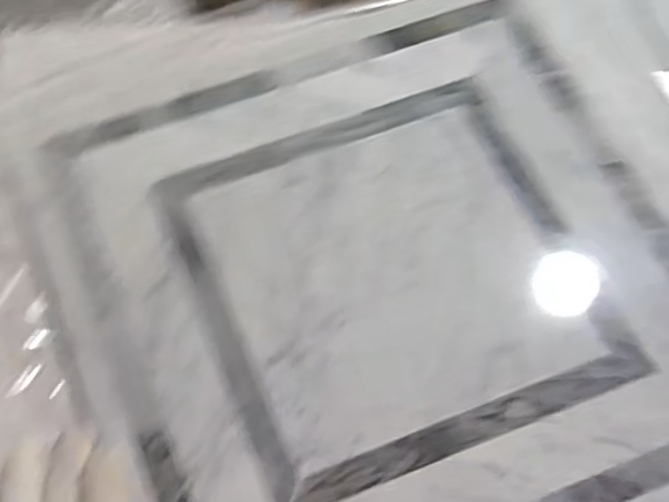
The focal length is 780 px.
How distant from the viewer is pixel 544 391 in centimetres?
45.1

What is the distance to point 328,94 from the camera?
1.821ft

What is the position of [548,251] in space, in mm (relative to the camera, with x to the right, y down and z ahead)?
(132, 2, 492)

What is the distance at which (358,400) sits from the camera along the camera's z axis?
0.445 metres

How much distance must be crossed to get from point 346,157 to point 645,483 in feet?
0.895

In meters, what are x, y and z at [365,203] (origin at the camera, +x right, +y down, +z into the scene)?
(0.019, -0.029, 0.511)

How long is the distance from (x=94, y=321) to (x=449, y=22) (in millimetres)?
329

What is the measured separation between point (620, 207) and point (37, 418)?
1.254ft

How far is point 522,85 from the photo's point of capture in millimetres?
561

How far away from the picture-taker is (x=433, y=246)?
491 mm

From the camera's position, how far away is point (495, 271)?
1.586ft

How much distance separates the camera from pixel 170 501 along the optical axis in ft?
1.350

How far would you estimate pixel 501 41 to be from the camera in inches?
23.02

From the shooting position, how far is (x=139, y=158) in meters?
0.521

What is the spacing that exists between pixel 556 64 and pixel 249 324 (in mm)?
291

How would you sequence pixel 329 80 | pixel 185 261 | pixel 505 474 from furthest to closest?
pixel 329 80 > pixel 185 261 > pixel 505 474

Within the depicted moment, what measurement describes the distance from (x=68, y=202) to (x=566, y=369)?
329mm

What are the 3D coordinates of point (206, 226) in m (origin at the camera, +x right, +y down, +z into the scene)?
(-0.083, -0.014, 0.499)

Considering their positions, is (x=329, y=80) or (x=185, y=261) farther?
(x=329, y=80)

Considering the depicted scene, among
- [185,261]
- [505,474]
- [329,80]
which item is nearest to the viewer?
[505,474]

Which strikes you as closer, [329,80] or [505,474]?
[505,474]

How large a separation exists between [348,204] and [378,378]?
121mm

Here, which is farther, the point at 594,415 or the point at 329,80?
the point at 329,80
